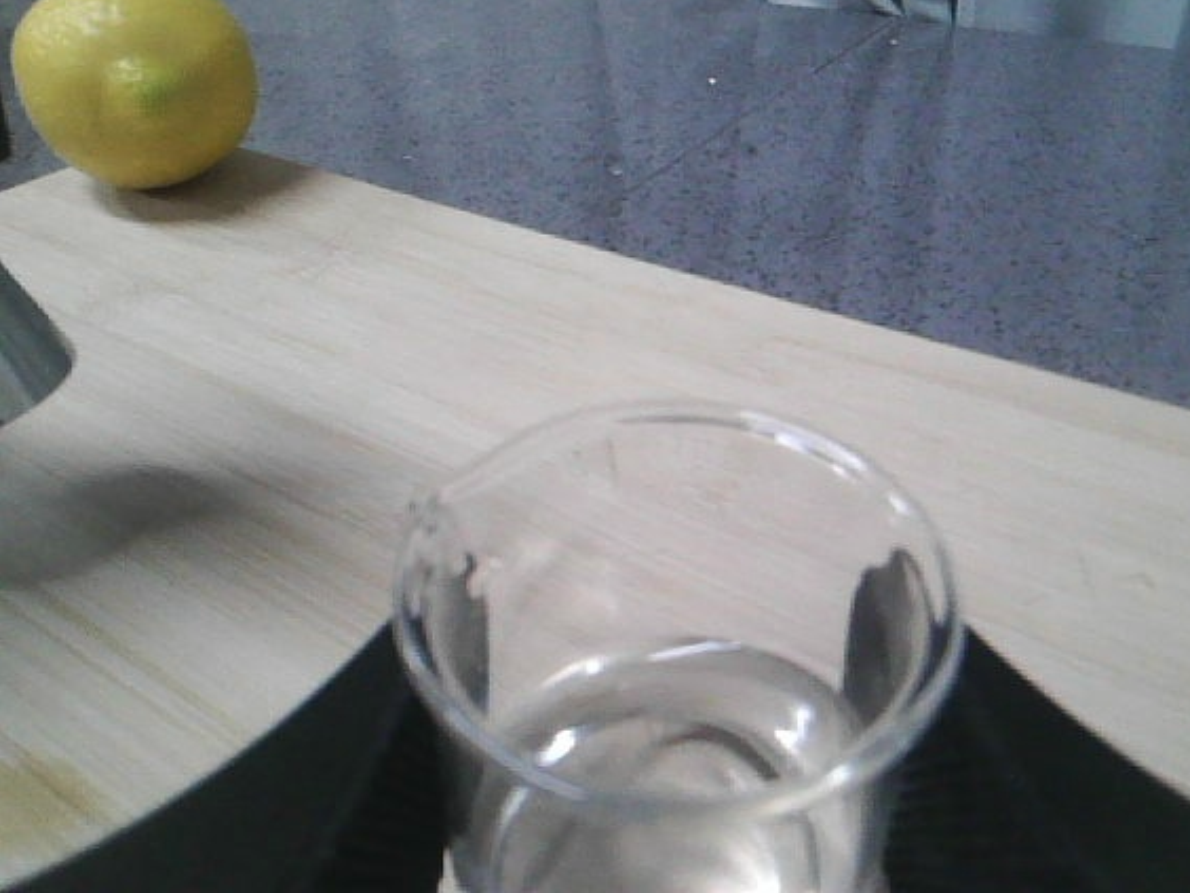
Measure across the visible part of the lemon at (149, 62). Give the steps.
Physical span ≈ 6.3 cm
Edge pixels: (45, 141), (224, 6)
Span in pixels = √((224 − 45)² + (141 − 6)²) = 224 px
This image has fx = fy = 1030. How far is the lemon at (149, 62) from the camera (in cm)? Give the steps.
Distance from the camera = focal length × physical span / span in pixels = 1030 × 6.3 / 224 = 29.0 cm
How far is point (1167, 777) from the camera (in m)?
0.14
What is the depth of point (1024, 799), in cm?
7.2
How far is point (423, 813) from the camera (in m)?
0.09
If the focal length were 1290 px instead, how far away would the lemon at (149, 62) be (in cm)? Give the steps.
Distance from the camera = focal length × physical span / span in pixels = 1290 × 6.3 / 224 = 36.3 cm
